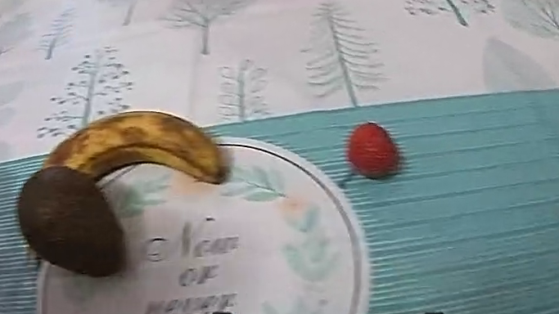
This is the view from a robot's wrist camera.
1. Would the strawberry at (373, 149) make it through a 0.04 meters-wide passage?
yes
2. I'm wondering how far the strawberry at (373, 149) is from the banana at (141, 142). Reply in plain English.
A string stretched from the banana at (141, 142) to the strawberry at (373, 149) would measure 0.150 meters.
